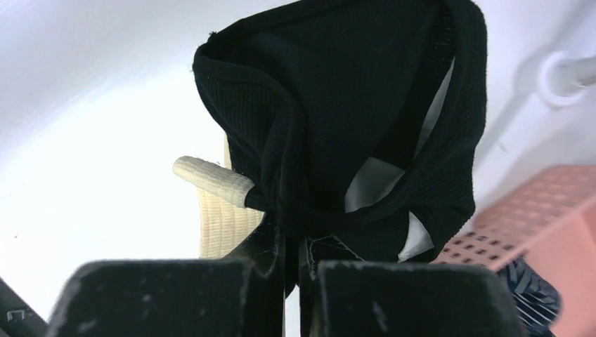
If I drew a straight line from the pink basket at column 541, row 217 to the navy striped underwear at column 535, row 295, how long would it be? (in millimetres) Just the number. 64
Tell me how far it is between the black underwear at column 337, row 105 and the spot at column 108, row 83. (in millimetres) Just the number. 233
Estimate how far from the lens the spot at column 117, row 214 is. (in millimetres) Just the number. 268
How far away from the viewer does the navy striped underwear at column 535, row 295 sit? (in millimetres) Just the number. 250
